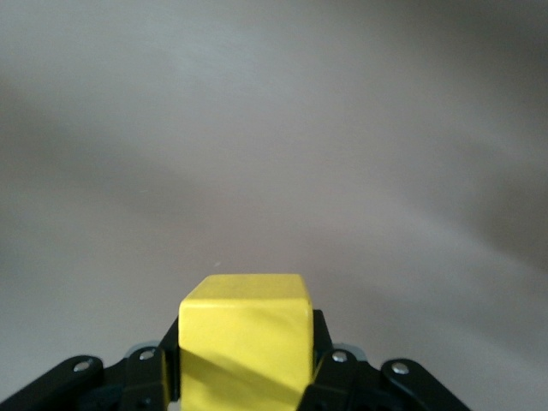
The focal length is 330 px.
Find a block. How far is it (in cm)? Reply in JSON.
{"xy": [246, 331], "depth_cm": 13.3}
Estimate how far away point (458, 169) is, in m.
0.37
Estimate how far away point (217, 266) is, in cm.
42.5
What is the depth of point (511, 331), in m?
0.39
